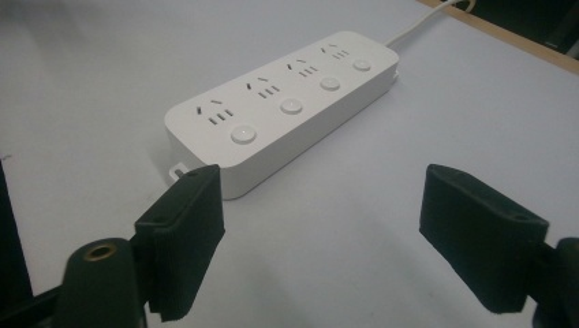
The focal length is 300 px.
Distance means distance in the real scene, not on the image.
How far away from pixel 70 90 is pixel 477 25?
0.51 metres

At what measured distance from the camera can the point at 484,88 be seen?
297 millimetres

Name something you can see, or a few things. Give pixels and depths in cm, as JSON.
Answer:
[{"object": "power strip", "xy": [287, 103], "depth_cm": 20.2}]

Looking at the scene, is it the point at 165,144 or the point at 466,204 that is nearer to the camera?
the point at 466,204

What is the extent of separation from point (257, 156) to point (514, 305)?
132mm

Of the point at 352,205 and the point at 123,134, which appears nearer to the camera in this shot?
the point at 352,205

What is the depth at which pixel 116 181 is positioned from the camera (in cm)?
18.8

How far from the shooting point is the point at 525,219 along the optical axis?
0.07m

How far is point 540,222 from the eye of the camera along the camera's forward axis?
6.6 centimetres

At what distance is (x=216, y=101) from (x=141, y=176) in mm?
69

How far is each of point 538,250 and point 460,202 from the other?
0.02 meters

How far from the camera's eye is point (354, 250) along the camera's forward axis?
0.17 meters

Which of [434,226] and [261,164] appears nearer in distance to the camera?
[434,226]

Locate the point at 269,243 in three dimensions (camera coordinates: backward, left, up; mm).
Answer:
(-169, 11, -46)

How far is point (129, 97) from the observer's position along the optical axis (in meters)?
0.24

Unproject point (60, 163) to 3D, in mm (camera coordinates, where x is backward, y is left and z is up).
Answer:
(-192, 149, 0)

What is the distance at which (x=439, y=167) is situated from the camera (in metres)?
0.10

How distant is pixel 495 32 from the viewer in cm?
40.3
